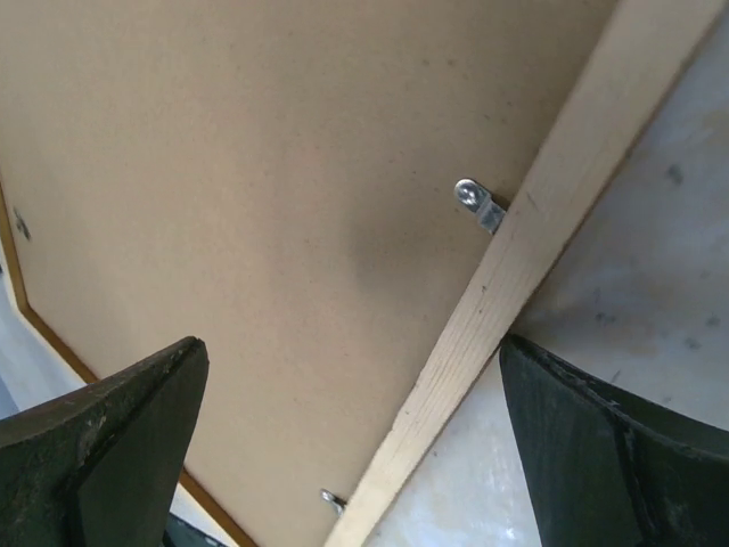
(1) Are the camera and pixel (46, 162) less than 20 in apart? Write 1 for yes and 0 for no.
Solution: 1
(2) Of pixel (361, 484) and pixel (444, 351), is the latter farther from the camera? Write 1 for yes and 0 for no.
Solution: 0
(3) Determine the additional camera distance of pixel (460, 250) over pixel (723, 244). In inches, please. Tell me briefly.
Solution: Estimated 1.5 in.
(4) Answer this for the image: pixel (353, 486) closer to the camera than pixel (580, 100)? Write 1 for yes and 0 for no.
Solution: 0
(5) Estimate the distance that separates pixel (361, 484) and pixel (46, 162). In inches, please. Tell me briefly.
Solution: Somewhere around 10.1 in.
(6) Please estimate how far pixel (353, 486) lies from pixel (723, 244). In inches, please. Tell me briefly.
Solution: About 7.3 in, straight-line.
